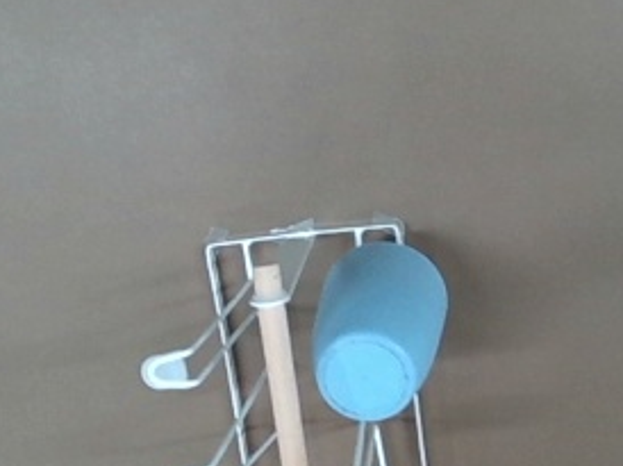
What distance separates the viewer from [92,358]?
0.64 meters

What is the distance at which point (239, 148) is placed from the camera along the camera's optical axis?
23.74 inches

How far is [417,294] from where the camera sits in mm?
499

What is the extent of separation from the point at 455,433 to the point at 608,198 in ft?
0.64

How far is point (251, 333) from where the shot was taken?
0.62 m

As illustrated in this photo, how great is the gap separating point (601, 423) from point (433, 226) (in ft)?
0.61

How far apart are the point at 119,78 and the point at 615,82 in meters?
0.33

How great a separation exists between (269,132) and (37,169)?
0.540ft

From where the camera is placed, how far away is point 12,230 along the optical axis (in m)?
0.63

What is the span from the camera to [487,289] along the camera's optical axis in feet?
1.98

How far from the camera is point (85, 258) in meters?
0.63

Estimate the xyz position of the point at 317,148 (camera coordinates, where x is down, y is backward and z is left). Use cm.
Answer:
(-5.6, -59.8, -0.4)

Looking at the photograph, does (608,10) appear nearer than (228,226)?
Yes

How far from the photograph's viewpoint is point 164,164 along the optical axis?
0.61 metres

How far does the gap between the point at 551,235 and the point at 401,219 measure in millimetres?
102

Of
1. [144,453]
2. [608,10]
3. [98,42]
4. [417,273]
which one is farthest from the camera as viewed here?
[144,453]

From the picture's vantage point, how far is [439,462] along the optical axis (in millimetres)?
629

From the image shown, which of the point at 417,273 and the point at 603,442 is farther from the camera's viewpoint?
the point at 603,442

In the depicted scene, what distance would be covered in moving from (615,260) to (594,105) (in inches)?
4.14

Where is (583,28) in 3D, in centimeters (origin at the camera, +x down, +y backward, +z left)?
(-13.2, -56.7, -17.5)

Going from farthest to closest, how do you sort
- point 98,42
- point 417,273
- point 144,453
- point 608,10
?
point 144,453, point 98,42, point 608,10, point 417,273

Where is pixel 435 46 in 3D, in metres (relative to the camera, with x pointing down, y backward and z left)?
(-0.121, -0.579, -0.081)
